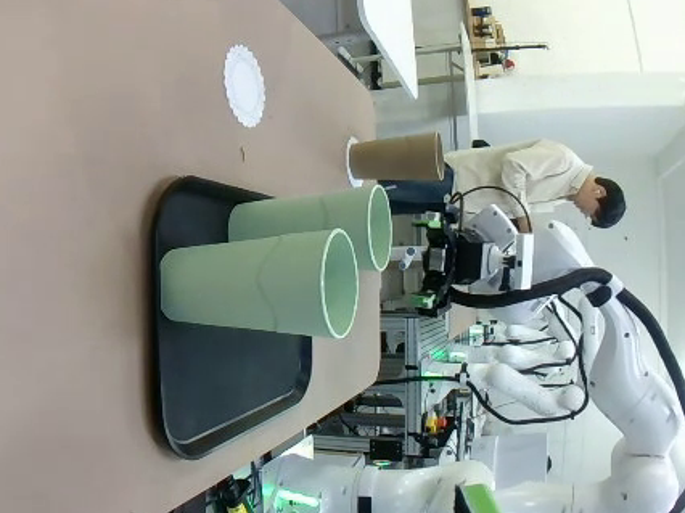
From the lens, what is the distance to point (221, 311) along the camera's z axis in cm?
46.1

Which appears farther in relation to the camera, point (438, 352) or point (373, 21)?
point (438, 352)

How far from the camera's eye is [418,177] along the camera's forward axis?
998 millimetres

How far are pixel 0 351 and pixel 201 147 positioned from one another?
30.3cm

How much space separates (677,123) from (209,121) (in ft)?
11.901

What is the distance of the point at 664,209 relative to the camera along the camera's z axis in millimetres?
3617

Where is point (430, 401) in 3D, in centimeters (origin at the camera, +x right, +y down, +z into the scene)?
(34.1, 55.1, 217.5)

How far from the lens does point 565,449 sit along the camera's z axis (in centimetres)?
342.6

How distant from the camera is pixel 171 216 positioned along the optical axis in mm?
503

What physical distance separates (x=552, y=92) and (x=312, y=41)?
9.500 ft

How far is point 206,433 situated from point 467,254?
0.441 meters

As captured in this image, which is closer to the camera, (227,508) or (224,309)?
(224,309)

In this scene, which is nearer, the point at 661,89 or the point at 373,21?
the point at 373,21

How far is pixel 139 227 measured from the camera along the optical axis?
1.530 ft

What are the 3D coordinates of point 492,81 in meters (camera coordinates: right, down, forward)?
(0.937, -1.090, 3.440)

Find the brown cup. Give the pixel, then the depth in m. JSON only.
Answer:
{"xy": [397, 155], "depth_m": 0.993}

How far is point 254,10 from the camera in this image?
0.666 metres

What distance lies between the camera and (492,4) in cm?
348.4
